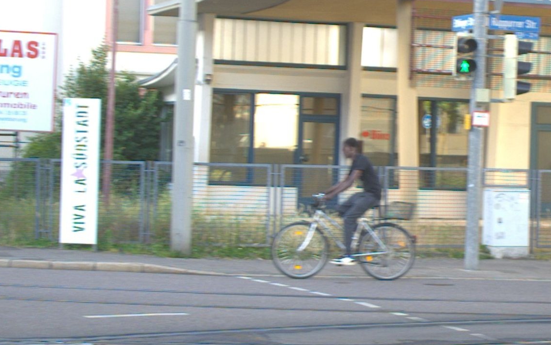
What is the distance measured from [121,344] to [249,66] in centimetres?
2246

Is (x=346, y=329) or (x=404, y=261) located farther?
(x=404, y=261)

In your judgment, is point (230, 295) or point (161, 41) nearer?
point (230, 295)

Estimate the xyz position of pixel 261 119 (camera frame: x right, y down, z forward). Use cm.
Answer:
(-29, -112, 3538)

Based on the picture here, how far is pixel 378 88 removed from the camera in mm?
36094

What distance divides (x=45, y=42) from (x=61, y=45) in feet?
1.09

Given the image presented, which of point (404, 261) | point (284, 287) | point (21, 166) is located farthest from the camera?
point (21, 166)

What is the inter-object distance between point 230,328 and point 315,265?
6409 mm

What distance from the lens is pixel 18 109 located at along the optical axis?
34.2 meters

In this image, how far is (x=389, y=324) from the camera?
14602 mm

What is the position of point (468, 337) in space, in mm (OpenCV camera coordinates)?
(1611, 1364, 13794)

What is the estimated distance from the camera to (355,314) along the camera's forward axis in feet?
50.6

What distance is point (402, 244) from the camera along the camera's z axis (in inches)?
790

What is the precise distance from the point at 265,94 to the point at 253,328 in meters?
21.6

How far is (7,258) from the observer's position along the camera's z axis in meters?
21.2

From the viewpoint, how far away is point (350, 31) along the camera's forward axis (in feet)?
117

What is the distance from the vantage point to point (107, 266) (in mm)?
21011

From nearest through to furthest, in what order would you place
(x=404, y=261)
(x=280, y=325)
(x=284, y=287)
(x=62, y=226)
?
(x=280, y=325), (x=284, y=287), (x=404, y=261), (x=62, y=226)

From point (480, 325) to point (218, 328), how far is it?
2.44 meters

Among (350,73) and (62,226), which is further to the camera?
(350,73)

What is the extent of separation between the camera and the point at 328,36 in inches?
1396

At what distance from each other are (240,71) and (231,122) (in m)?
3.08

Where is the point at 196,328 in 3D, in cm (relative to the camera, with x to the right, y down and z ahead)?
(-66, 129, 1385)
